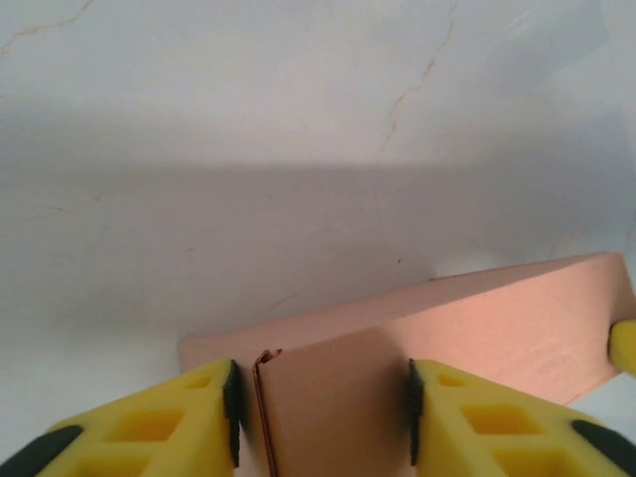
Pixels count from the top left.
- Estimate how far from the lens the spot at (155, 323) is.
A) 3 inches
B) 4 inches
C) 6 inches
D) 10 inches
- C
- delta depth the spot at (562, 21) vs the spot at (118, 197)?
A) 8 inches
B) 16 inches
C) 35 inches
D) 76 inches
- A
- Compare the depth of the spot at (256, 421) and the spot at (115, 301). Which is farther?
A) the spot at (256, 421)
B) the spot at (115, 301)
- B
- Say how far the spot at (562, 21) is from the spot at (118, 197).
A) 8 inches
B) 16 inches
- B
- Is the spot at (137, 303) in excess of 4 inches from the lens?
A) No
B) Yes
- B
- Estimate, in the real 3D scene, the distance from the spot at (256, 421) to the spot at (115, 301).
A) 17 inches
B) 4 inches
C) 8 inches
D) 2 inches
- B
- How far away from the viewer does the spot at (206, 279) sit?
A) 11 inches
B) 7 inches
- B
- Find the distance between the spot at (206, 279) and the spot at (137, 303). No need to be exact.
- 1 inch
